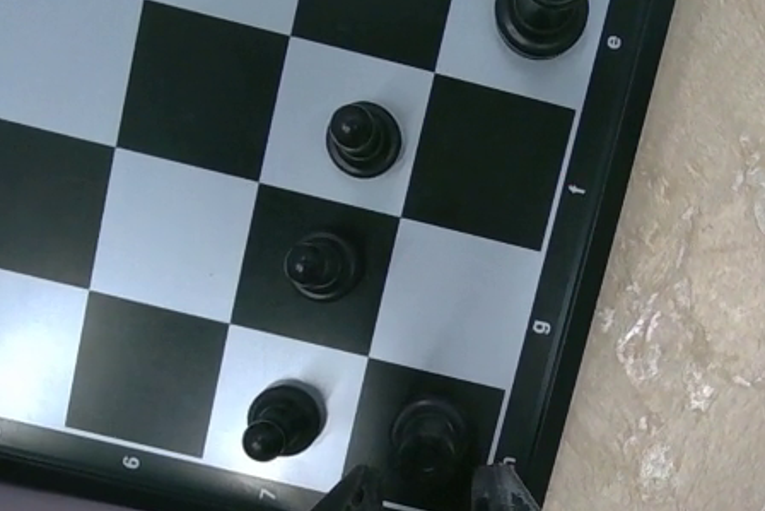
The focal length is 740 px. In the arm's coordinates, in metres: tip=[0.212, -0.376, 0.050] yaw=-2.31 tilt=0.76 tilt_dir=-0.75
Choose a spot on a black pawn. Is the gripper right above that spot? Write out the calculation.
Black pawn: at (361, 140)
Going straight down, the gripper lands at: (439, 464)
Offset right in the picture ≈ -0.015 m
Offset up in the picture ≈ 0.069 m
Picture right, in the arm's axes = (cos(yaw), sin(yaw)) = (cos(-2.31), sin(-2.31)) = (-0.674, -0.739)
Picture up, in the arm's axes = (-sin(yaw), cos(yaw)) = (0.739, -0.674)
Move = offset right · picture right + offset up · picture up = -0.015 · (-0.674, -0.739) + 0.069 · (0.739, -0.674) = (0.061, -0.035) m
Target = tip + move = (0.212, -0.376) + (0.061, -0.035) = (0.273, -0.411) m
Length of the move = √(0.061² + (-0.035)²) = 0.070 m
Lined up (within 0.02 m)? 0.070 ≥ 0.02, so no
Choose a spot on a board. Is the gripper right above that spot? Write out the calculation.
Board: at (40, 175)
Going straight down, the gripper lands at: (439, 464)
Offset right in the picture ≈ -0.086 m
Offset up in the picture ≈ 0.063 m
Picture right, in the arm's axes = (cos(yaw), sin(yaw)) = (cos(-2.31), sin(-2.31)) = (-0.674, -0.739)
Picture up, in the arm's axes = (-sin(yaw), cos(yaw)) = (0.739, -0.674)
Move = offset right · picture right + offset up · picture up = -0.086 · (-0.674, -0.739) + 0.063 · (0.739, -0.674) = (0.105, 0.021) m
Target = tip + move = (0.212, -0.376) + (0.105, 0.021) = (0.317, -0.355) m
Length of the move = √(0.105² + 0.021²) = 0.107 m
Lined up (within 0.02 m)? 0.107 ≥ 0.02, so no
